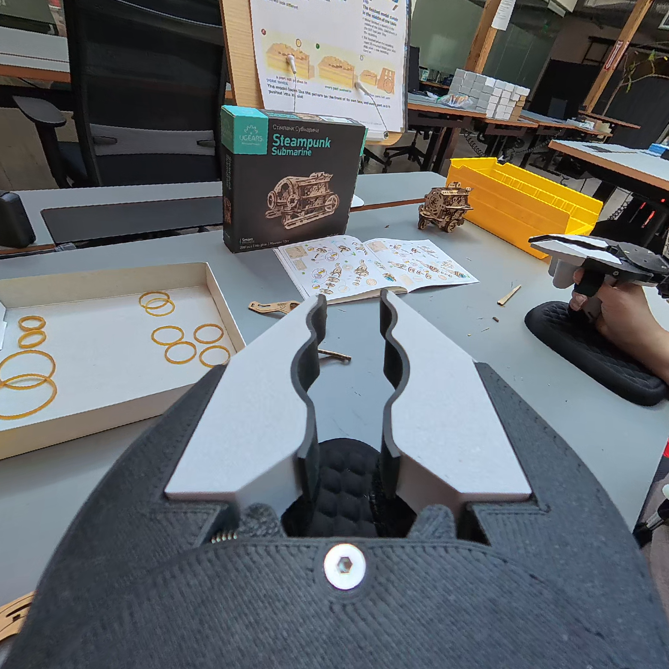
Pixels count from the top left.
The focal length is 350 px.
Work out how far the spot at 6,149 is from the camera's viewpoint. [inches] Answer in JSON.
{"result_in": 88.4}

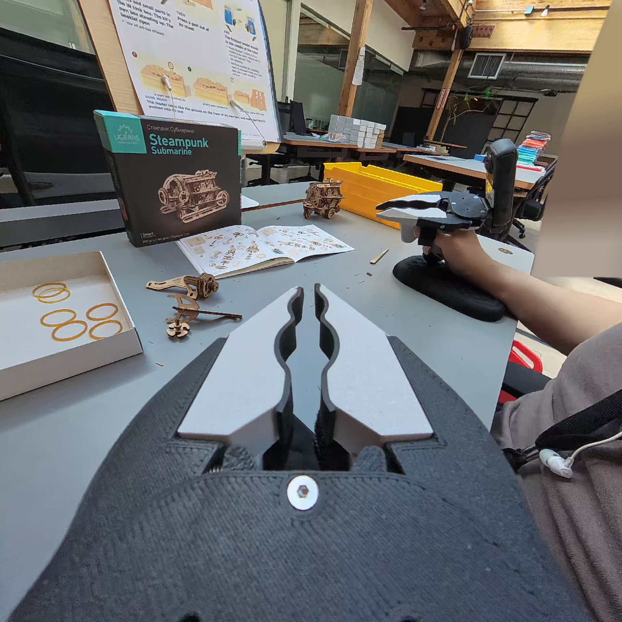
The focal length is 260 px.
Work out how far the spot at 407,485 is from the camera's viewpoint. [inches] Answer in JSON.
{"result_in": 2.0}

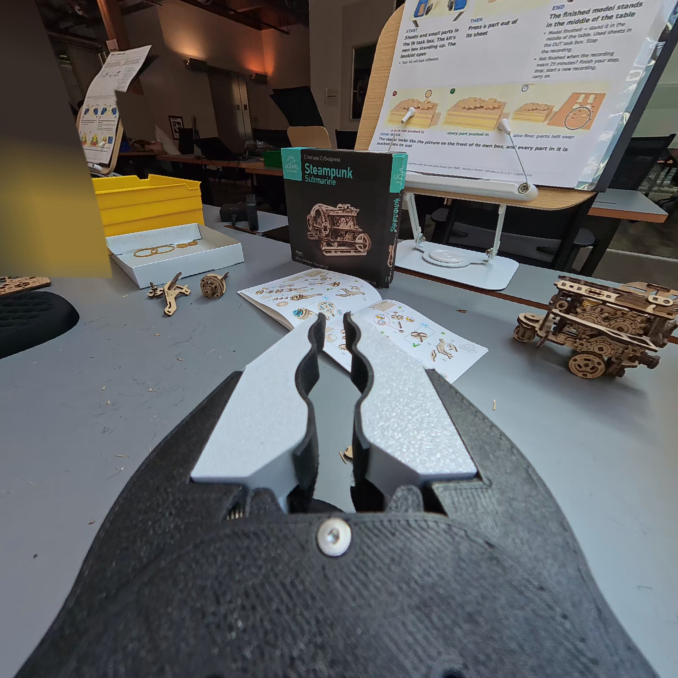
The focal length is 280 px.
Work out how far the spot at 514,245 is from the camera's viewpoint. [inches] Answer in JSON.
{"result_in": 45.4}

